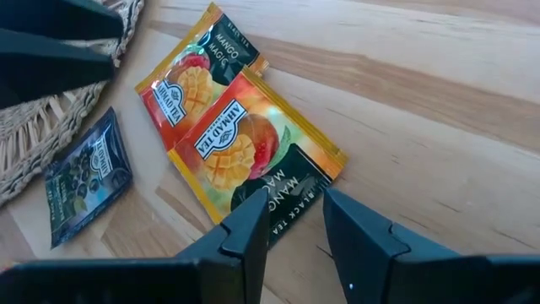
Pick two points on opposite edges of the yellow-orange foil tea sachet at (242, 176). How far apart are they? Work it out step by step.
Real size ~ 6.5 cm
Opposite edges: (209, 214), (298, 113)
Apparent size = sqrt((298 - 209)**2 + (214 - 113)**2) = 135 px
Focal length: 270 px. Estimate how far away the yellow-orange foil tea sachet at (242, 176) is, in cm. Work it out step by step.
Depth = focal length * real size / apparent size = 270 * 6.5 / 135 = 13.0 cm
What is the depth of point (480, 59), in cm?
10.1
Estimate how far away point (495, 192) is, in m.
0.089
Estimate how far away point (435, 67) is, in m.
0.107
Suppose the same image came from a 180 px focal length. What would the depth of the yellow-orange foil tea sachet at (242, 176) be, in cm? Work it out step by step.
Depth = focal length * real size / apparent size = 180 * 6.5 / 135 = 8.7 cm
